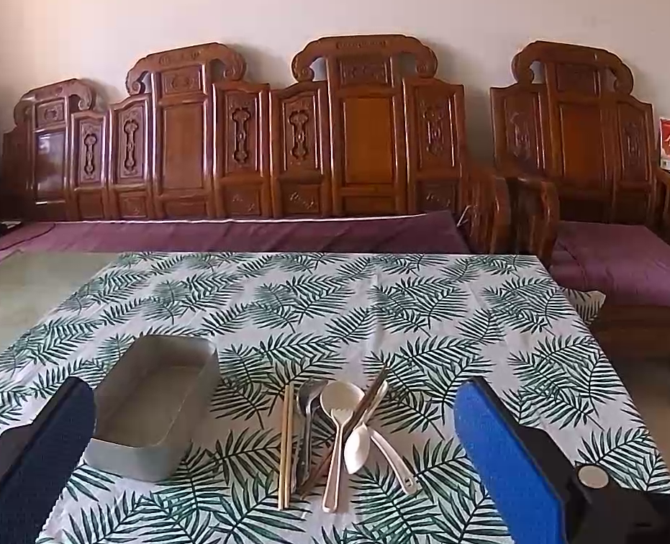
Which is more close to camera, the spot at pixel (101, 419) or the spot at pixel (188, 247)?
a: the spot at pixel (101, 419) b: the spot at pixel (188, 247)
a: the spot at pixel (101, 419)
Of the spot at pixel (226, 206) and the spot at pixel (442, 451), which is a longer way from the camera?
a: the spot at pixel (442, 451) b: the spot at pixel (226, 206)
b: the spot at pixel (226, 206)
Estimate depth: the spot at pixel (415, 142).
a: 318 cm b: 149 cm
b: 149 cm
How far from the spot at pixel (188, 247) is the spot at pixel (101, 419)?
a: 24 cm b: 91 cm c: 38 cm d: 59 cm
b: 91 cm
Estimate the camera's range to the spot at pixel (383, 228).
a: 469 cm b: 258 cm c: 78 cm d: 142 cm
d: 142 cm
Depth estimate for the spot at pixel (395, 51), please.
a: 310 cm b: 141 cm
b: 141 cm
